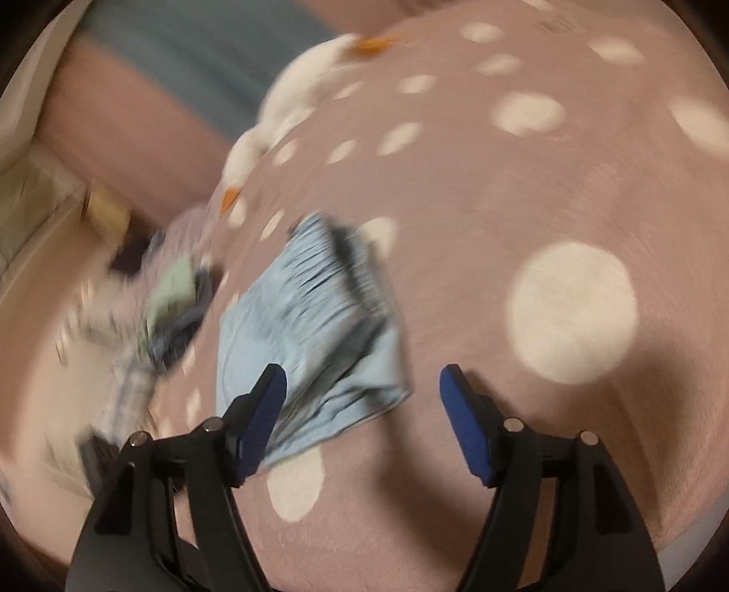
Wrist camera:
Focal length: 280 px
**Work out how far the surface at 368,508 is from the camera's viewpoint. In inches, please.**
Roughly 4.5 in from the viewpoint.

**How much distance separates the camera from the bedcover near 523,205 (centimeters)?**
Approximately 14.2 cm.

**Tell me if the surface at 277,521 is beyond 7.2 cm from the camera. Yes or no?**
Yes.

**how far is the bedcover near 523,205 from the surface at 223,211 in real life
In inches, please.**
Estimated: 33.9 in.

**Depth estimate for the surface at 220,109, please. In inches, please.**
39.4 in from the camera.

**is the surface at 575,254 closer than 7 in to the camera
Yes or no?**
Yes.

